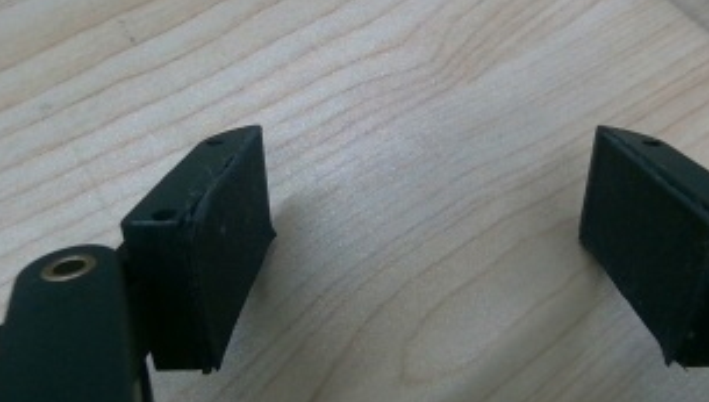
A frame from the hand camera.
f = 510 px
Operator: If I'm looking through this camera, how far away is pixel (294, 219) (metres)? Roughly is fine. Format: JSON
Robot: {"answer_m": 0.11}
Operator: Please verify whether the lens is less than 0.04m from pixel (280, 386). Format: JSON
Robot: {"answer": false}
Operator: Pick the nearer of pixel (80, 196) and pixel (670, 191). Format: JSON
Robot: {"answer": "pixel (670, 191)"}
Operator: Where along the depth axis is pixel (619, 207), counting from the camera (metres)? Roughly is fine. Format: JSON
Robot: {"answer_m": 0.08}
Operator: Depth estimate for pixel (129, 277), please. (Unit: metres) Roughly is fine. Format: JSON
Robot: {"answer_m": 0.07}
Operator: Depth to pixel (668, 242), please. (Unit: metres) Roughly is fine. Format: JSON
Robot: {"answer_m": 0.07}
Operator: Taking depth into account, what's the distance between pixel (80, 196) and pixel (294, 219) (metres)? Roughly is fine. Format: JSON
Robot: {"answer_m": 0.05}
